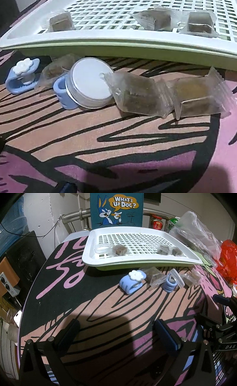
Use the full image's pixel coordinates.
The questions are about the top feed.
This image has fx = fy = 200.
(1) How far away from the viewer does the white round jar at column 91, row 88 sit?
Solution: 145 mm.
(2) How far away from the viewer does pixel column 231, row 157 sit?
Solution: 108 mm.
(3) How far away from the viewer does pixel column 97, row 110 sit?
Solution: 156 mm.
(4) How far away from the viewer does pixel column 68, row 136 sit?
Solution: 144 mm.
